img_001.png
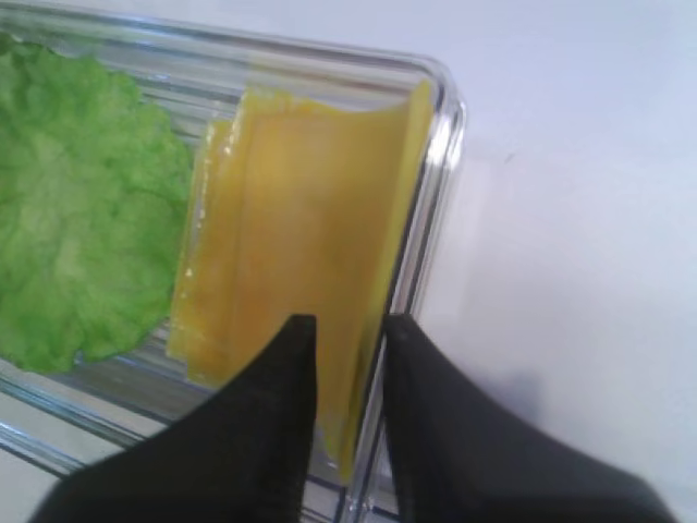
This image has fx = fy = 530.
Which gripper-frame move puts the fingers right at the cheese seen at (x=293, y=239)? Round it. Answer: 2cm to the left, 1cm up, 5cm forward
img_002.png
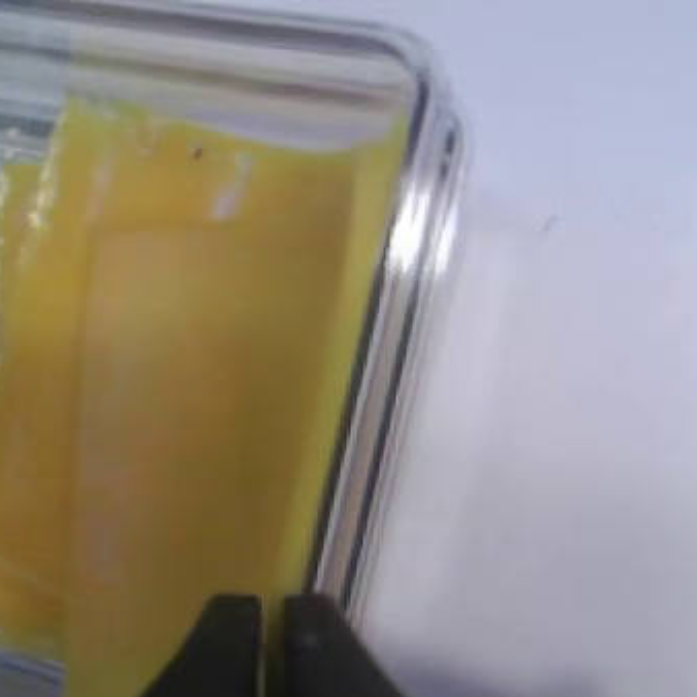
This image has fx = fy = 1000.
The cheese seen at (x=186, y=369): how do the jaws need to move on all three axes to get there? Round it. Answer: 1cm to the left, 2cm up, 5cm forward
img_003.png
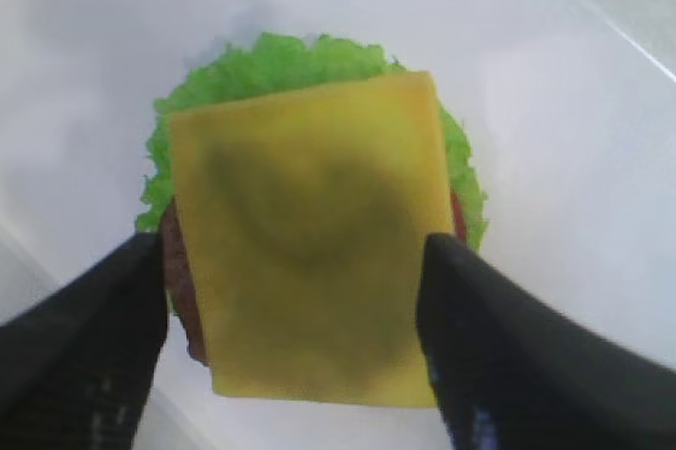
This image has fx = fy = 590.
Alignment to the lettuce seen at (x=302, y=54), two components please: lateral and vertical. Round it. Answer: 0cm to the right, 3cm up
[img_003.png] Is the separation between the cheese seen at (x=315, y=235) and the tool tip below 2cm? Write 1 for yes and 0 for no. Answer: 0
